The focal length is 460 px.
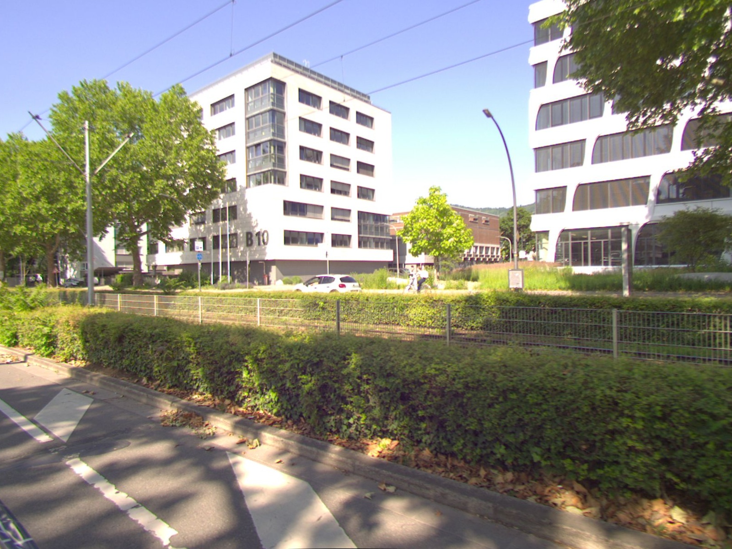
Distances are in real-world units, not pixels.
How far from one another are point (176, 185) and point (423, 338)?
4698 centimetres

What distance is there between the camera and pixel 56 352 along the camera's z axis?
333 inches

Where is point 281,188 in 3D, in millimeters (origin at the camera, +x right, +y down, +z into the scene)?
(-9539, -9391, 50739)

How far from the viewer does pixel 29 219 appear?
178ft

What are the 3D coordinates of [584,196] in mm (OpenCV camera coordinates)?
(17681, -6141, 37611)

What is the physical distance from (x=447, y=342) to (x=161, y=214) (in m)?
38.8

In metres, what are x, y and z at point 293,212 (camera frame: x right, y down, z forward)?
(-8.55, -7.05, 52.98)

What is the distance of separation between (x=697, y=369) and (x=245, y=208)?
167 feet

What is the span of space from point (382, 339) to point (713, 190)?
110ft

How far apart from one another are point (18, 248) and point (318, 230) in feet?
161

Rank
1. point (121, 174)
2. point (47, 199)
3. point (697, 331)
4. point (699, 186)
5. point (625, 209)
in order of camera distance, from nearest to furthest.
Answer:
point (697, 331)
point (699, 186)
point (625, 209)
point (121, 174)
point (47, 199)

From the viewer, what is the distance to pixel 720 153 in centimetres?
1873

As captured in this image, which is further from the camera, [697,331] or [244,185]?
[244,185]

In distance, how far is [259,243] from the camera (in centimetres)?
5120

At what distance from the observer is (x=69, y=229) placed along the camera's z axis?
187ft

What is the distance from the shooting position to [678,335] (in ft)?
28.1

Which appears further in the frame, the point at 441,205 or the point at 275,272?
the point at 275,272

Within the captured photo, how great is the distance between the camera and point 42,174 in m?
37.1

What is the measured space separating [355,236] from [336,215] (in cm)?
431

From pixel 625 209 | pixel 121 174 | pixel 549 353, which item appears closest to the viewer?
pixel 549 353

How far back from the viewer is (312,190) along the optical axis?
180 ft

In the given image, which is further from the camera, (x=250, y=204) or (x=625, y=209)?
(x=250, y=204)

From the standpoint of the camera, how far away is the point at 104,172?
1480 inches
